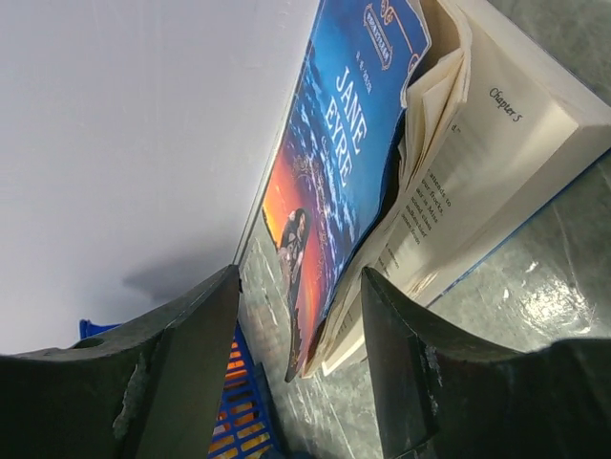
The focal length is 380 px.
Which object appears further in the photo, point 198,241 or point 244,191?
point 198,241

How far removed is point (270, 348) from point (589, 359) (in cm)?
45.0

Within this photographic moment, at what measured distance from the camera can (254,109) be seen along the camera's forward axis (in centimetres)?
31.3

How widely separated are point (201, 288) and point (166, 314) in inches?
0.89

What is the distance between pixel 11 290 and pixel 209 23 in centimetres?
38.5

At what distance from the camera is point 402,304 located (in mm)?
101

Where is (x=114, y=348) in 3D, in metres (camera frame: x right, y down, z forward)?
(-0.037, 0.023, 0.070)

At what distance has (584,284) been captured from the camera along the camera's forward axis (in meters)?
0.12

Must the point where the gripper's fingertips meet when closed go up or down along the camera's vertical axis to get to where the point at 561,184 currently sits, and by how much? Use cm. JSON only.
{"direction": "up", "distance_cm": 3.3}

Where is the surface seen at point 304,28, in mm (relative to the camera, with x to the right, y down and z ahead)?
(-6, -139, 260)

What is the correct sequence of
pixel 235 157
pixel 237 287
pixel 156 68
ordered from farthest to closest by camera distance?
pixel 235 157
pixel 156 68
pixel 237 287

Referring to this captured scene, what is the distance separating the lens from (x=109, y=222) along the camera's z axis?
37.7 centimetres

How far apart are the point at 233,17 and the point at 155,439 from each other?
0.24m

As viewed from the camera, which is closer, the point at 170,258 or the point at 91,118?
the point at 91,118

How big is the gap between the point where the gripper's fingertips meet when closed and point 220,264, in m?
0.43

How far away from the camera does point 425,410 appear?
6.3 cm

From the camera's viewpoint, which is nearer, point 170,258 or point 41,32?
point 41,32

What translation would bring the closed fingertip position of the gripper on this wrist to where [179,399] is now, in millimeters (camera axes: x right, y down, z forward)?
(-25, 20, -65)

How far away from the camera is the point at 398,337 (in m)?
0.08

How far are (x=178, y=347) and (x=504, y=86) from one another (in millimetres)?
115

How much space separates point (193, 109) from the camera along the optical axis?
291 mm

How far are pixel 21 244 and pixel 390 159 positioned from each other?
0.38m

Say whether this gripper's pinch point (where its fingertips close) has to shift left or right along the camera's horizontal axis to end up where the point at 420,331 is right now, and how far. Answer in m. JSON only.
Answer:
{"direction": "right", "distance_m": 0.029}

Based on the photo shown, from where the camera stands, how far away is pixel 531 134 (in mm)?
106

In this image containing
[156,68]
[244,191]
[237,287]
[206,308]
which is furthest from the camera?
[244,191]

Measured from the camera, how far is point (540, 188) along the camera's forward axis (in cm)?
11.8

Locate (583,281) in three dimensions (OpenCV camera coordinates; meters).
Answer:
(0.090, 0.018, 0.124)
